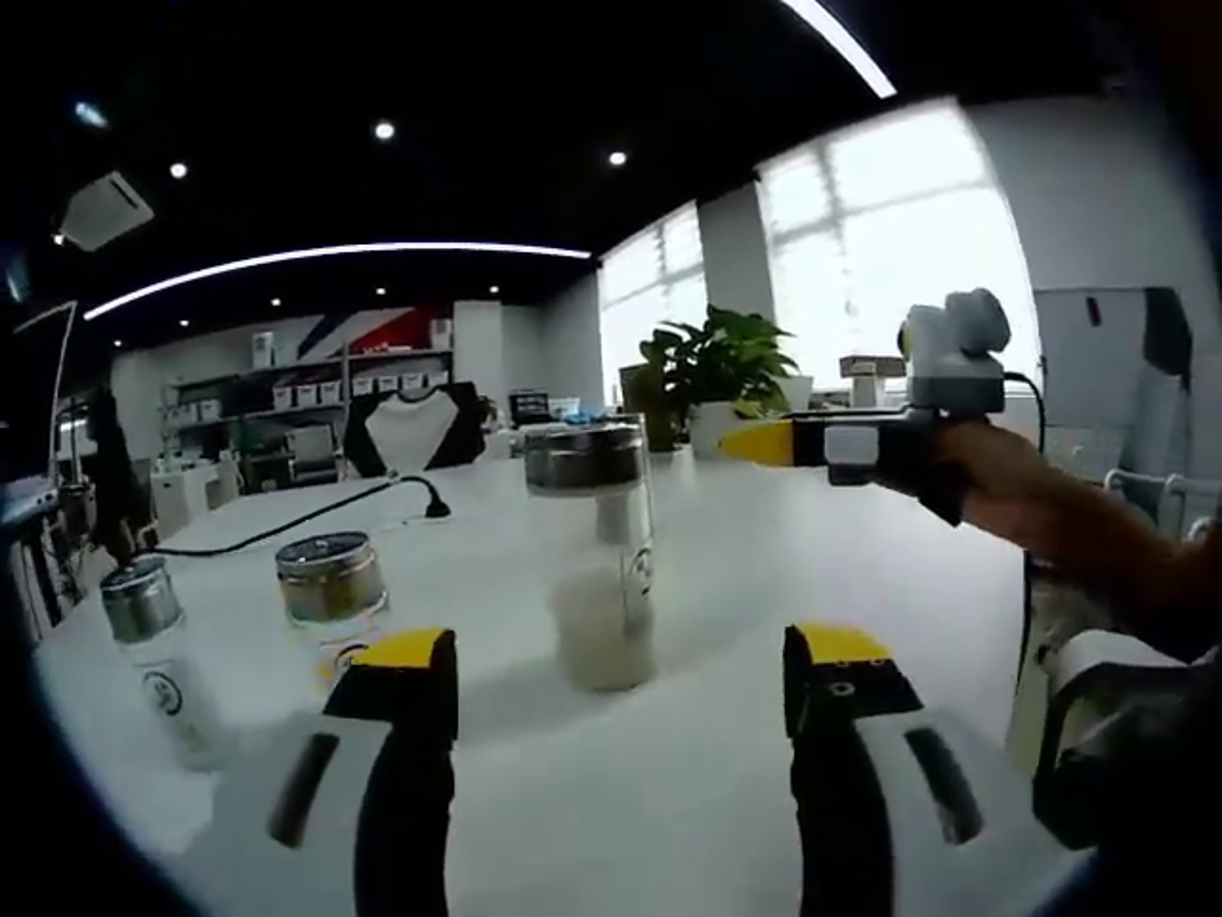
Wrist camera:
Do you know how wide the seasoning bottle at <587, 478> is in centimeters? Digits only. 4.7
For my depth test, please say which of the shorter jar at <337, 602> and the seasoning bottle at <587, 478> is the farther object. seasoning bottle
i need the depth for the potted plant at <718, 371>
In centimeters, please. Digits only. 90.2
